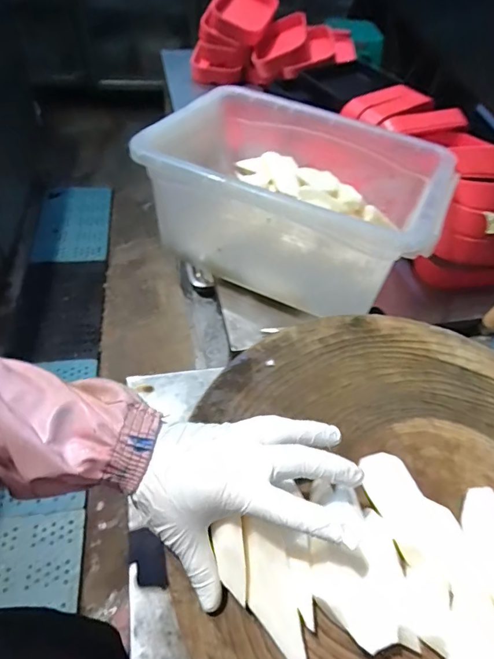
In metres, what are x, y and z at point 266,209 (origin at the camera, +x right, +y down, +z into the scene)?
(0.023, -0.137, 0.496)

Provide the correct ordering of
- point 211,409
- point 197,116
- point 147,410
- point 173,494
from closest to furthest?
point 173,494 → point 147,410 → point 211,409 → point 197,116

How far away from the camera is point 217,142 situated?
0.68 meters

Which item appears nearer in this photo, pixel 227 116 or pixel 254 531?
pixel 254 531

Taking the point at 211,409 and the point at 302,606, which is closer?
the point at 302,606

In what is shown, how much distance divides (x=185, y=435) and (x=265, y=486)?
71 millimetres

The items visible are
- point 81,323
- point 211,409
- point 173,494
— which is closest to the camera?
point 173,494

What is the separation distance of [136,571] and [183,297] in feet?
3.97

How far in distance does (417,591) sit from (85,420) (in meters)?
0.28

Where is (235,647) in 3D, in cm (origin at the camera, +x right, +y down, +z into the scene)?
(-0.8, 22.0, 29.9)

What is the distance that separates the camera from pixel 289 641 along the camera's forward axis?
29.2cm

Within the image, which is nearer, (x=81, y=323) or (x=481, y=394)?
(x=481, y=394)

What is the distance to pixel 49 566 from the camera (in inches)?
42.62

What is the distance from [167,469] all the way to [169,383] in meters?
0.26

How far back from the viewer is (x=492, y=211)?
57.8 cm

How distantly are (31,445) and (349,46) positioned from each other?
1113 millimetres

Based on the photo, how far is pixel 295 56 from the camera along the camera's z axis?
0.93 metres

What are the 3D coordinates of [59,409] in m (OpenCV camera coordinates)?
(-0.128, 0.055, 0.294)

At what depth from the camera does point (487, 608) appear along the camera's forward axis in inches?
12.33

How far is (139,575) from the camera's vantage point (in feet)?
1.37

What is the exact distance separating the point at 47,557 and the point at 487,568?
1.10m

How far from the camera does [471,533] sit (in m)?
0.34

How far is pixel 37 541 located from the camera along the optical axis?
1.11 m
